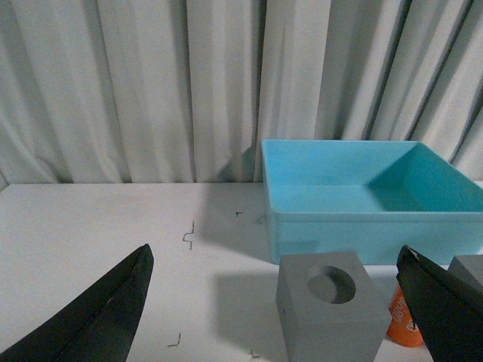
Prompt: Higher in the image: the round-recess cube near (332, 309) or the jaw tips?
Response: In the image, the jaw tips appear higher than the round-recess cube near (332, 309).

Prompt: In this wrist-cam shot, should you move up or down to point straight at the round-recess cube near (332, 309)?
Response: Down in the wrist-cam view.

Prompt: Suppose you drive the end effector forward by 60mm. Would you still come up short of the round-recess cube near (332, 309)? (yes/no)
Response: yes

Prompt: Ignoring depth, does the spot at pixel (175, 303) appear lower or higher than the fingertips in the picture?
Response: The spot at pixel (175, 303) is lower in the picture.

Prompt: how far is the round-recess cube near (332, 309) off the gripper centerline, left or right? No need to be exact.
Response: 74mm to the right to line up with the round-recess cube near (332, 309).

